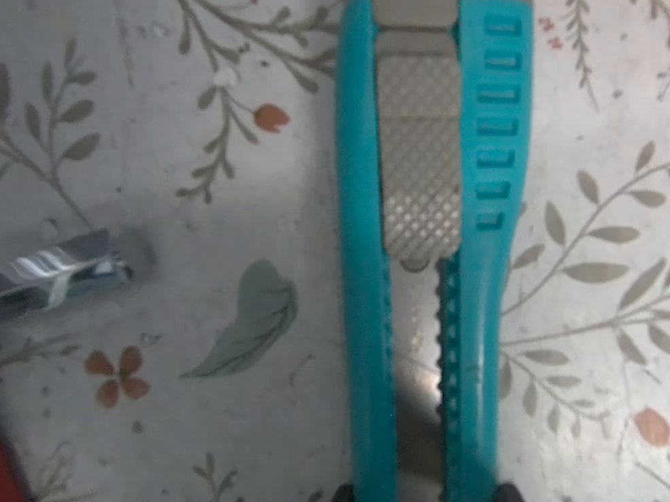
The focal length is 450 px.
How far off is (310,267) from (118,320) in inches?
1.57

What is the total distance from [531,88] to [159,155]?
0.233 feet

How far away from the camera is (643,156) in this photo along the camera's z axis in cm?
8.2

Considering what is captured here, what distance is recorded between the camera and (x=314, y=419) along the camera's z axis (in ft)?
0.322

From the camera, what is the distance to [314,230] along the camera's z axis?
0.094 meters

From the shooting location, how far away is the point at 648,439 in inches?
3.44

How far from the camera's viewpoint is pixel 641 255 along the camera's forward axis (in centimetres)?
8.4

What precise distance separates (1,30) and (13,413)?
0.070m

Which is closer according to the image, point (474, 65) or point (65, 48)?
point (474, 65)

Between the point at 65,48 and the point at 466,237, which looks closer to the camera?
the point at 466,237

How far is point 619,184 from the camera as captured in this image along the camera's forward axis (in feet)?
0.273

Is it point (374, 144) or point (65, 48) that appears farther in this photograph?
point (65, 48)

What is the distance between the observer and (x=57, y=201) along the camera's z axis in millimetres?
101

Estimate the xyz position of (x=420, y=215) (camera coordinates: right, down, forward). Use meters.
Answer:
(0.015, -0.006, 0.076)

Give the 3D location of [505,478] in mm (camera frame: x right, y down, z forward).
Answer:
(37, 46, 93)

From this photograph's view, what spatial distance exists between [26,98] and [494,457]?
0.109 meters

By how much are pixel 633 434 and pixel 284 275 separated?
3.17 inches

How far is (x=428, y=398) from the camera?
86mm

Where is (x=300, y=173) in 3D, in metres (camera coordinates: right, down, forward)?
(-0.006, -0.014, 0.093)

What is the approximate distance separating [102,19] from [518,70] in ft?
0.255

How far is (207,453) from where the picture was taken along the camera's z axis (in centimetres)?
10.2
